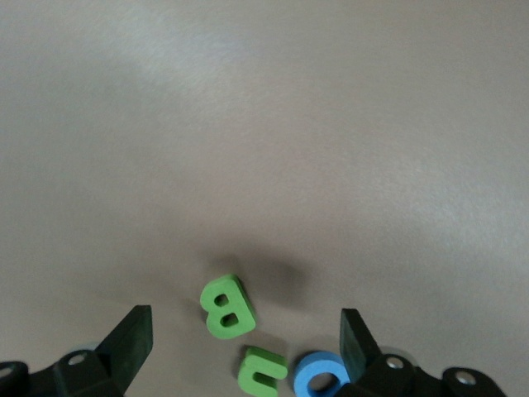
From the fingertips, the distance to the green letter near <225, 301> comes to 2 cm.
